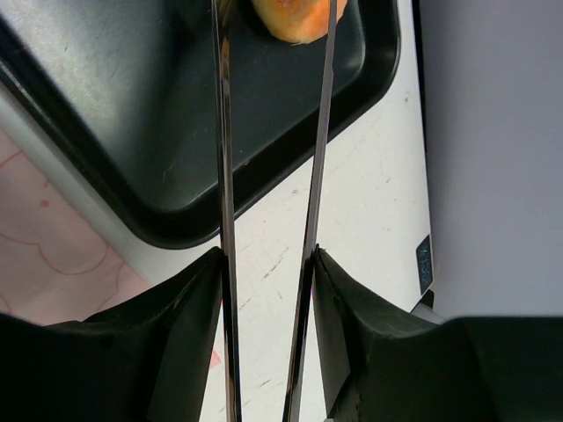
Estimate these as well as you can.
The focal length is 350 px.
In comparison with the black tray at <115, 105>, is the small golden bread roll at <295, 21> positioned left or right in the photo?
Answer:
right
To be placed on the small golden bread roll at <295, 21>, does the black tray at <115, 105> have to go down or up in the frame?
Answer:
up
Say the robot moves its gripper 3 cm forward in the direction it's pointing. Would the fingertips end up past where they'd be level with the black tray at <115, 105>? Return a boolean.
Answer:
false
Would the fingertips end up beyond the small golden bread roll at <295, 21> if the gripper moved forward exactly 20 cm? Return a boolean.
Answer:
true
